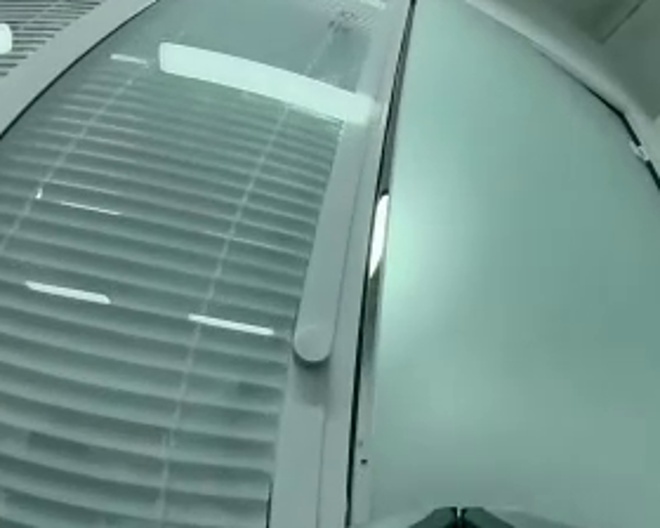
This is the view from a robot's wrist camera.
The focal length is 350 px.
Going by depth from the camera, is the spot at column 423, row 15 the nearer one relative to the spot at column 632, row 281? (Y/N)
N
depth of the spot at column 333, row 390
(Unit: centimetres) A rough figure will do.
about 28 cm
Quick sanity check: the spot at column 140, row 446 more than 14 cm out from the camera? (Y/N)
Y
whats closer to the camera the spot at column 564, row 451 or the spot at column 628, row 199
the spot at column 564, row 451
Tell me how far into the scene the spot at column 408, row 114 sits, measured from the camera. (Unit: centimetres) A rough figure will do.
about 55 cm
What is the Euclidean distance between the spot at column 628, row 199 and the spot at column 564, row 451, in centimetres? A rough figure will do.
about 69 cm
